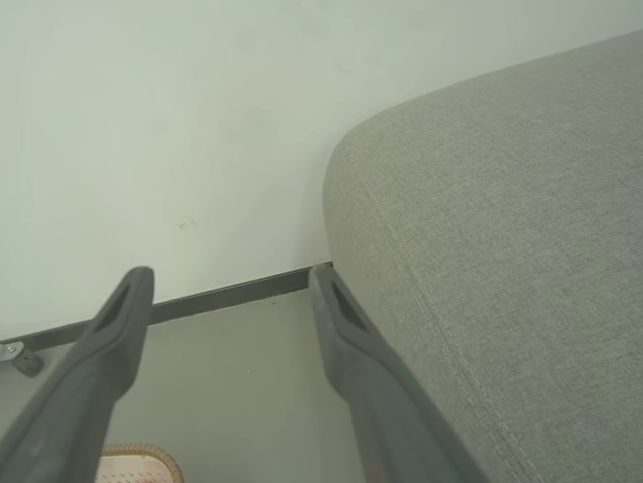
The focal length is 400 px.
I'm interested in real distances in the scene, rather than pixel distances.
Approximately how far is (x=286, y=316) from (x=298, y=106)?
0.365 m

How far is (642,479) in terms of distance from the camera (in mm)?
175

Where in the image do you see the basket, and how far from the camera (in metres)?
[132,474], 0.433 metres

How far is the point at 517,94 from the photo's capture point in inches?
16.51

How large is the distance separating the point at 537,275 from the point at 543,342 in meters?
0.045

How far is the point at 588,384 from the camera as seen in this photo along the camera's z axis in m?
0.204

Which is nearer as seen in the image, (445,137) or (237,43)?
(445,137)

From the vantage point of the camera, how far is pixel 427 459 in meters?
0.062

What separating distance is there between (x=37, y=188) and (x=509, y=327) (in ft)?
2.184

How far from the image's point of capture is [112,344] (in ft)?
0.249

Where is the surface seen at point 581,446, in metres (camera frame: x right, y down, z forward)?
(0.117, 0.093, 0.190)

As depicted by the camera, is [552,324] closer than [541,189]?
Yes

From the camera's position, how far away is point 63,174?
565 mm

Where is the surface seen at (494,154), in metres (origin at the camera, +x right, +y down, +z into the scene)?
(0.137, -0.069, 0.349)

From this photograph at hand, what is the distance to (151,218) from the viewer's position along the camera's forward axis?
2.076 feet

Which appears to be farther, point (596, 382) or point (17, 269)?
point (17, 269)

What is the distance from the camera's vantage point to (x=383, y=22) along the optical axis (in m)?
0.522

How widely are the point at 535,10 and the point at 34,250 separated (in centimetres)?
83.6

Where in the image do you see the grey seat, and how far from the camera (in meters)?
[575,252], 0.255 meters
